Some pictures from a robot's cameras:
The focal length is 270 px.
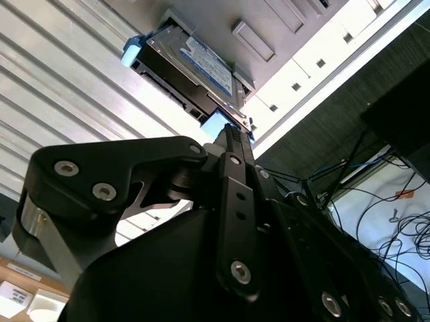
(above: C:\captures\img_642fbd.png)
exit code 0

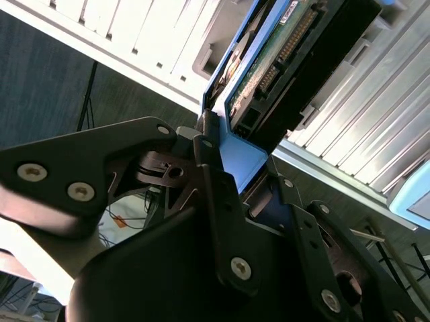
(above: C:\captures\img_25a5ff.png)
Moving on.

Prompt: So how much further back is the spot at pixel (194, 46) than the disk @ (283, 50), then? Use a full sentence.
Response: Relative to the disk @ (283, 50), the spot at pixel (194, 46) is further back by 273 mm.

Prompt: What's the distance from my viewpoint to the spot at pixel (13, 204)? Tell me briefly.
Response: The spot at pixel (13, 204) sits 61 mm from the camera.

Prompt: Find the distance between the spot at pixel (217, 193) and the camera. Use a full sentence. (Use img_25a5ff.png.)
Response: Seen from the camera, the spot at pixel (217, 193) lies at a depth of 85 mm.

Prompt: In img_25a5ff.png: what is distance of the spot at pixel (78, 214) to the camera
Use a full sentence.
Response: The distance between the lens and the spot at pixel (78, 214) is 63 mm.

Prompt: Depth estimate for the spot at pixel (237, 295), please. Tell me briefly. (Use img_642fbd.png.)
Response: The depth of the spot at pixel (237, 295) is 61 mm.

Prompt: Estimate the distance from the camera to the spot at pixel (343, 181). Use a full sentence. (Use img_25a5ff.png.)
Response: The estimated depth of the spot at pixel (343, 181) from the camera is 509 mm.

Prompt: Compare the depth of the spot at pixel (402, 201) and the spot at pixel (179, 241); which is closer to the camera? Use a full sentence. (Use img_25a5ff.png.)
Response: Checking the spot at pixel (402, 201) against the spot at pixel (179, 241), the one with less depth is the spot at pixel (179, 241).

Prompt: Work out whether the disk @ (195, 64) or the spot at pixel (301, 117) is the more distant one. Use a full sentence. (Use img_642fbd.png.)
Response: Looking at the disk @ (195, 64) and the spot at pixel (301, 117), the one further back is the spot at pixel (301, 117).

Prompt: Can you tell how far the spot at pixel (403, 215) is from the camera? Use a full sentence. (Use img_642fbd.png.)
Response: The spot at pixel (403, 215) appears at a camera distance of 1337 mm.

